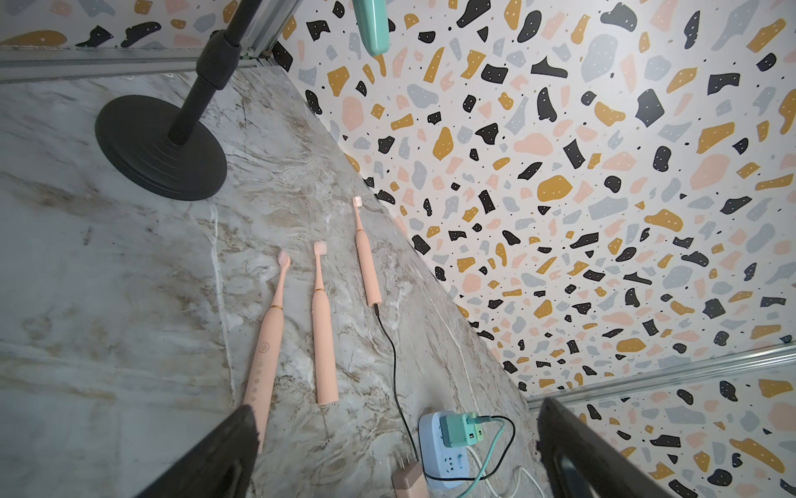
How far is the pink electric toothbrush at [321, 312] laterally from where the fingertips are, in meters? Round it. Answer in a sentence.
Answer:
The left/right gap between the gripper fingers and the pink electric toothbrush at [321, 312] measures 0.09 m to the left.
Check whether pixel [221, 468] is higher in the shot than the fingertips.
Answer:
No.
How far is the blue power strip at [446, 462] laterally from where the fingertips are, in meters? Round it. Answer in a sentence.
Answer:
The left/right gap between the gripper fingers and the blue power strip at [446, 462] measures 0.08 m to the right.
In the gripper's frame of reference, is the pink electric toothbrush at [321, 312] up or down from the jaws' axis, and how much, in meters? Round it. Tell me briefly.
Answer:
Move the gripper 0.14 m down.
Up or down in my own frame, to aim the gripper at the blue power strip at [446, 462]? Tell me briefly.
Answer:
Shift down.
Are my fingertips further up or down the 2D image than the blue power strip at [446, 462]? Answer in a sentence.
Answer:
In the 2D image, the fingertips appear further up.
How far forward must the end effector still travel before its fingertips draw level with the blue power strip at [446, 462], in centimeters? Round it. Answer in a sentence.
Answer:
The blue power strip at [446, 462] lies ahead of the gripper tips, along the gripper axis, by 19 cm.
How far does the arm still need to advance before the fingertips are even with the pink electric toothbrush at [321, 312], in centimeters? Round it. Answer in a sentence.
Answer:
The forward offset of the pink electric toothbrush at [321, 312] from the gripper's fingertips along the approach axis is 24 cm.
